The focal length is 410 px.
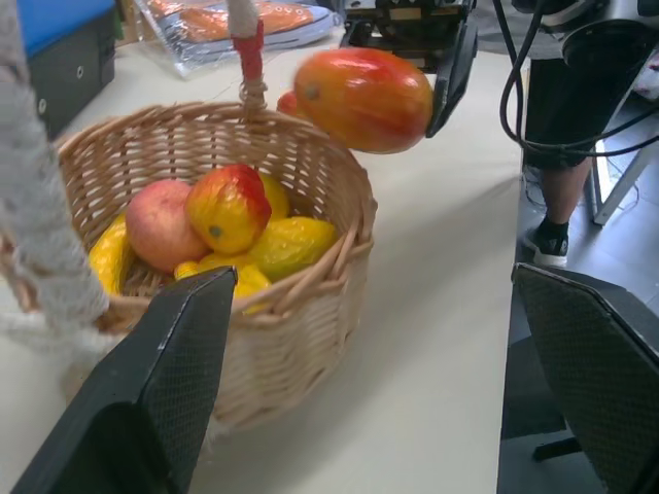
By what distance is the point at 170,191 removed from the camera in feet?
0.883

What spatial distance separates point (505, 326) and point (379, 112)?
18.2 centimetres

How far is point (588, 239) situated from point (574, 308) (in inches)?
67.93

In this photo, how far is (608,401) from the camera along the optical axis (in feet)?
0.222

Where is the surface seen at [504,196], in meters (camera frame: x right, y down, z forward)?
(0.177, -0.053, 0.409)

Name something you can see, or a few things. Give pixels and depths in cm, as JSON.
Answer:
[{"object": "peach", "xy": [229, 205], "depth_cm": 23.4}]

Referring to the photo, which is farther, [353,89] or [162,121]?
[162,121]

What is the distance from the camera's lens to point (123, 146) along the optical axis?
258mm

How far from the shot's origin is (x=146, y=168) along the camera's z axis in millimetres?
278

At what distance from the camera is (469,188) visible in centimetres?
41.4

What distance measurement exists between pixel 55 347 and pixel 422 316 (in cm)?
22.3

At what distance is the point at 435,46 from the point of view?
0.243 m

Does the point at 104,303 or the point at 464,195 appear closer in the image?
the point at 104,303

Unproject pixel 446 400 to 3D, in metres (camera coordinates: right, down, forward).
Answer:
(0.072, 0.093, 0.246)

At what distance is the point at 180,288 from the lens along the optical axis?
0.079 metres

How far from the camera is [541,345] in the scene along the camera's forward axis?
0.292ft

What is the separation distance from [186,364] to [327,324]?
4.98 inches

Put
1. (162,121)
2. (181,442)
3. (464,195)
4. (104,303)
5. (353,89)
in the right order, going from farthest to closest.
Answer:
1. (464,195)
2. (162,121)
3. (353,89)
4. (104,303)
5. (181,442)
